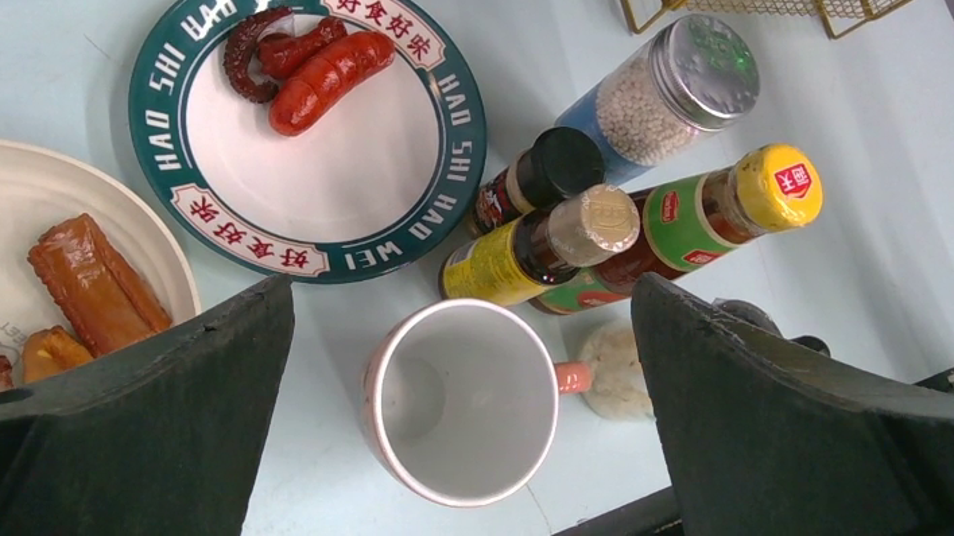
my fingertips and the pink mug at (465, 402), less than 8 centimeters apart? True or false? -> false
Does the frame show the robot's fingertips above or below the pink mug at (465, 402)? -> above
